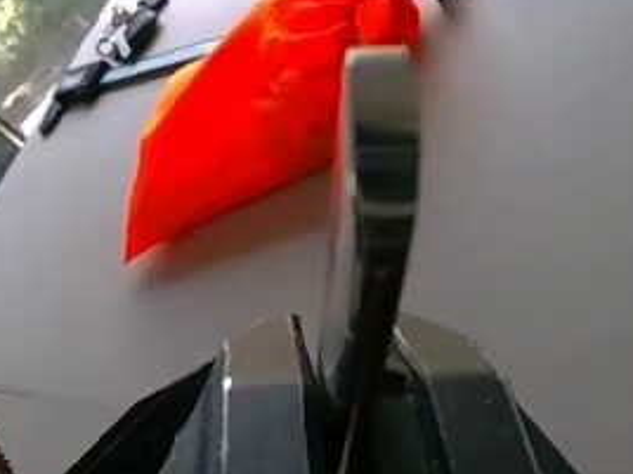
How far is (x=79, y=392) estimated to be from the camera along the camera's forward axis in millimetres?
503

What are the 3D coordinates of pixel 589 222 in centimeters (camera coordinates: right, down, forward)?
(9.9, -0.4, 34.9)

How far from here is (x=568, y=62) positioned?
407 millimetres

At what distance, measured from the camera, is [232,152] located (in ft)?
1.58

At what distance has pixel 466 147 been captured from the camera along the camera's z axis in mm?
418

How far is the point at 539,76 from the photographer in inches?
16.22

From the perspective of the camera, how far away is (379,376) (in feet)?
0.23

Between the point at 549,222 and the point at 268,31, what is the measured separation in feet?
0.59

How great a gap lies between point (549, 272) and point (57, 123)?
53.0cm

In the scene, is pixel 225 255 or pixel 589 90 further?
pixel 225 255

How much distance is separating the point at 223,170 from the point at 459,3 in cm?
14.6

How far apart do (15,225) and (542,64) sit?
0.44 metres

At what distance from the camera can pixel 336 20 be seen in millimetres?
459

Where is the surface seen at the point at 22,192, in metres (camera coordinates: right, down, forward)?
(-0.234, -0.034, 0.738)

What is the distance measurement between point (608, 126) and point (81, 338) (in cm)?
31.2

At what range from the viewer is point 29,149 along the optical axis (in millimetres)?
775

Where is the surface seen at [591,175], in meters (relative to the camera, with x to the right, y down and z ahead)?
(0.103, -0.022, 0.361)

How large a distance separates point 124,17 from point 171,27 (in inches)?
2.92

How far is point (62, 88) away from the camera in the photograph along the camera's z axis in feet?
2.55
